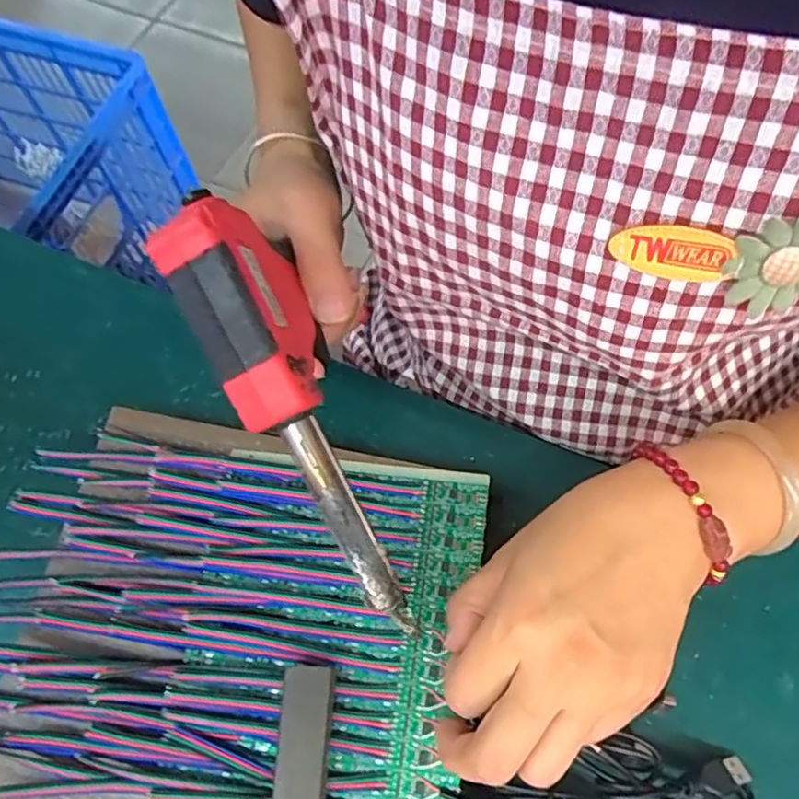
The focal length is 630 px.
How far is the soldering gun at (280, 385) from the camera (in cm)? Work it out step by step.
Endpoints: (182, 205), (415, 629)
Real size ≈ 20.1 cm
Size in the image = √((415 − 182)² + (629 − 205)²) = 484 px
Distance = focal length × real size / size in the image = 630 × 20.1 / 484 = 26.2 cm
